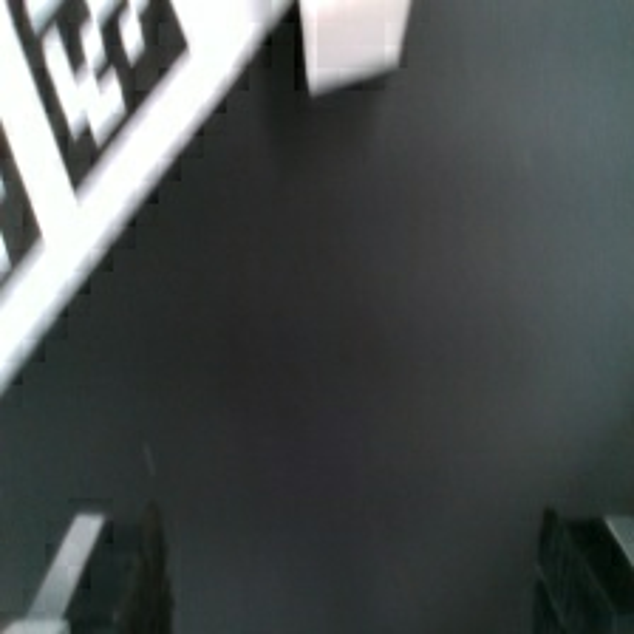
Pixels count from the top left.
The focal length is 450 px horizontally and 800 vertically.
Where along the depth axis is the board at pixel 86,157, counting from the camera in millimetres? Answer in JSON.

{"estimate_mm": 151}

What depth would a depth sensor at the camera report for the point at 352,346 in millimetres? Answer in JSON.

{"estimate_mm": 147}

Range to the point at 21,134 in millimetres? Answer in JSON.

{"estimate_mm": 152}

